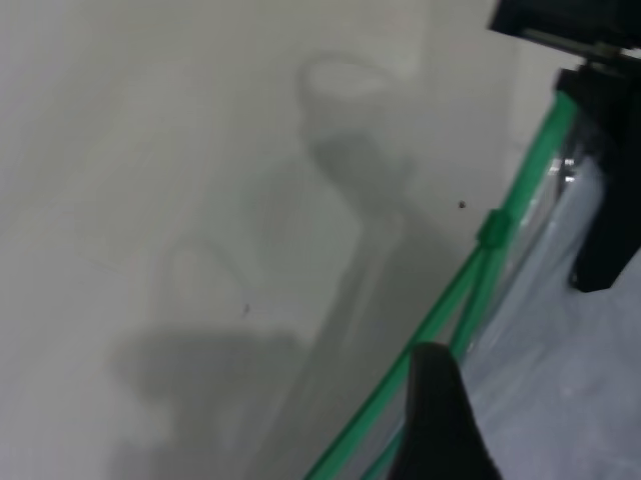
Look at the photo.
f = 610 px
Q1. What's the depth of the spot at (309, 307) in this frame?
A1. 33.7 cm

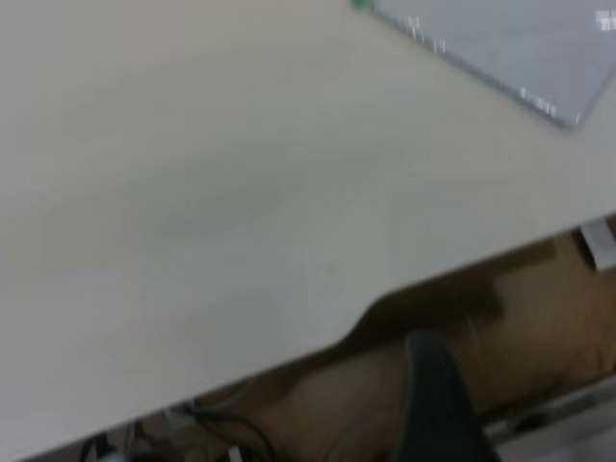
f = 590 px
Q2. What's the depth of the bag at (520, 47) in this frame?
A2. 54.6 cm

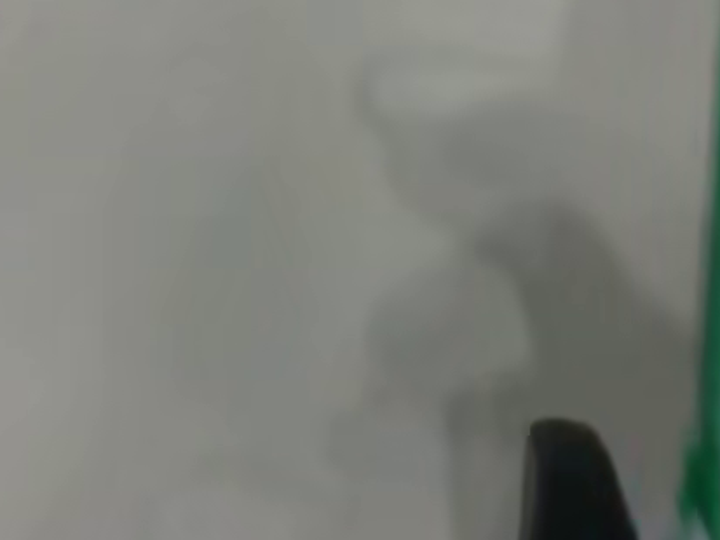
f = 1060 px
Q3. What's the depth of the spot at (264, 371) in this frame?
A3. 33.6 cm

